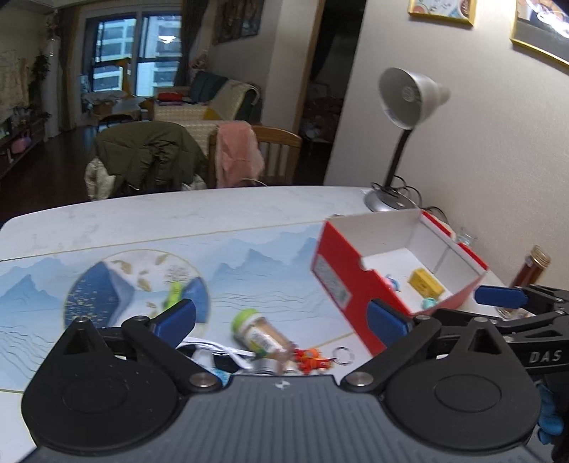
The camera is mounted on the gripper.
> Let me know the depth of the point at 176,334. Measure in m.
0.11 m
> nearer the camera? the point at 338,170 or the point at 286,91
The point at 338,170
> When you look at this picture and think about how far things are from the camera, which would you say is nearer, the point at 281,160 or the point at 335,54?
The point at 281,160
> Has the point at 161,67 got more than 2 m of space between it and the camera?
Yes
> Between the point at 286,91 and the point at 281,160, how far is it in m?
1.06 m
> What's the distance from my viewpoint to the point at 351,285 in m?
0.39 m
